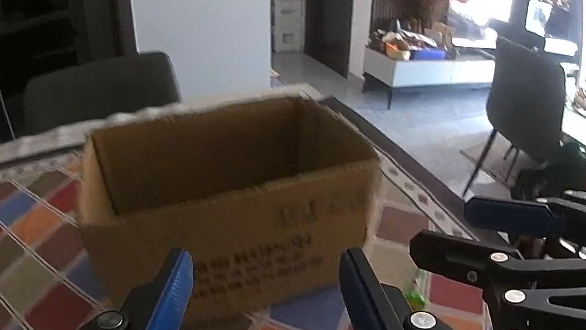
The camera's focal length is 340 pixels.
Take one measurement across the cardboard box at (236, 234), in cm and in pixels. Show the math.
Physical span ≈ 19.5 cm
Opposite edges: (214, 109), (249, 309)
Span in pixels = √((249 - 214)² + (309 - 109)²) = 203 px
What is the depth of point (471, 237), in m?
0.374
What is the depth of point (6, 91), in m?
2.588
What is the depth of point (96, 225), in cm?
19.4
